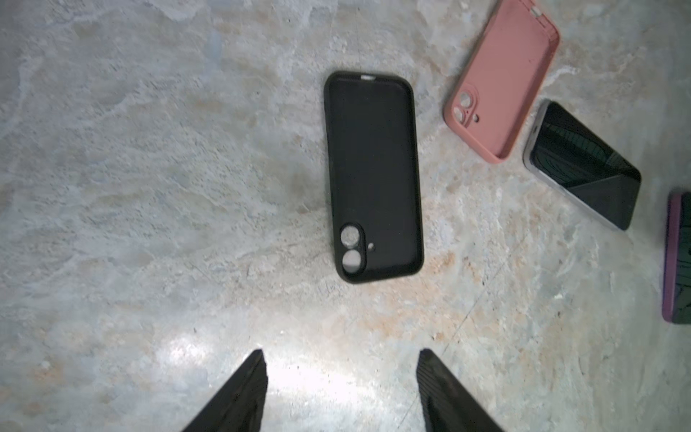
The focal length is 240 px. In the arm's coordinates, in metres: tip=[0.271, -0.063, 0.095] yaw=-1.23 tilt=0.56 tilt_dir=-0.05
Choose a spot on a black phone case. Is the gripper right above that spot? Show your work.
Black phone case: at (368, 102)
Where the gripper would land: (309, 301)
Offset right in the image ≈ 0.045 m
Offset up in the image ≈ 0.145 m
Image right, in the arm's axes = (cos(yaw), sin(yaw)) = (cos(-1.23), sin(-1.23)) = (0.334, -0.942)
Image up, in the arm's axes = (-sin(yaw), cos(yaw)) = (0.942, 0.334)
Move = offset right * image right + offset up * image up = 0.045 * (0.334, -0.942) + 0.145 * (0.942, 0.334) = (0.152, 0.006) m
New position = tip + move = (0.271, -0.063) + (0.152, 0.006) = (0.423, -0.057) m
Length of the move = sqrt(0.152^2 + 0.006^2) = 0.152 m
Lined up (within 0.02 m)? 0.152 >= 0.02, so no
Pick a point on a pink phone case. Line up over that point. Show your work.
Pink phone case: at (490, 101)
Where the gripper would land: (309, 301)
Offset right in the image ≈ 0.167 m
Offset up in the image ≈ 0.162 m
Image right, in the arm's axes = (cos(yaw), sin(yaw)) = (cos(-1.23), sin(-1.23)) = (0.334, -0.942)
Image up, in the arm's axes = (-sin(yaw), cos(yaw)) = (0.942, 0.334)
Move = offset right * image right + offset up * image up = 0.167 * (0.334, -0.942) + 0.162 * (0.942, 0.334) = (0.208, -0.103) m
New position = tip + move = (0.271, -0.063) + (0.208, -0.103) = (0.479, -0.166) m
Length of the move = sqrt(0.208^2 + (-0.103)^2) = 0.232 m
Already lined up (within 0.02 m)? 0.232 >= 0.02, so no
